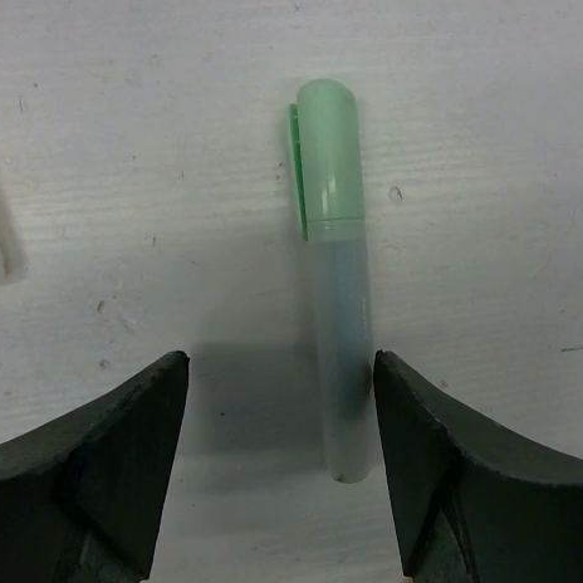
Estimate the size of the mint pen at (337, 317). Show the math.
True span ≈ 12.5 cm
Edge pixels: (319, 81), (350, 482)
Apparent span = √((350 - 319)² + (482 - 81)²) = 402 px
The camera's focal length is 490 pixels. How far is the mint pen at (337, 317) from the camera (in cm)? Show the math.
Depth = focal length · true span / apparent span = 490 · 12.5 / 402 = 15.2 cm
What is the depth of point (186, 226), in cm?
15.4
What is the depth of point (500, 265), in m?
0.163
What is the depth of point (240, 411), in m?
0.161
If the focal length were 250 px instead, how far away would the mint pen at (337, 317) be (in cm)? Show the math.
Depth = focal length · true span / apparent span = 250 · 12.5 / 402 = 7.8 cm
